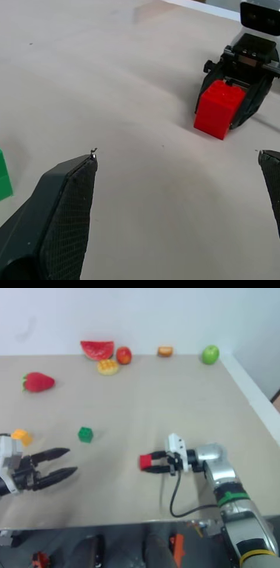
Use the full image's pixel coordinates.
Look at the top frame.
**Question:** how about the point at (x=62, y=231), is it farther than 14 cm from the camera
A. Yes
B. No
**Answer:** B

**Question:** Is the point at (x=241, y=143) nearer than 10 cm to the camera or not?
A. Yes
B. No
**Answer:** B

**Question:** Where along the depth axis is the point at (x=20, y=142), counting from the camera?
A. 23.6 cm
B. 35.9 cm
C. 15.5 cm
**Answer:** A

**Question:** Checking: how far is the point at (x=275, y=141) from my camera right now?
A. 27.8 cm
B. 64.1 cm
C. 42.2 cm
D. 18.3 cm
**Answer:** A

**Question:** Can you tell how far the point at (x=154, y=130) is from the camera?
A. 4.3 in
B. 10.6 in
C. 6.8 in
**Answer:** B

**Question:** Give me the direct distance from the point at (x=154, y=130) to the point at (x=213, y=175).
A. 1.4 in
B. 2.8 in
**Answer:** B

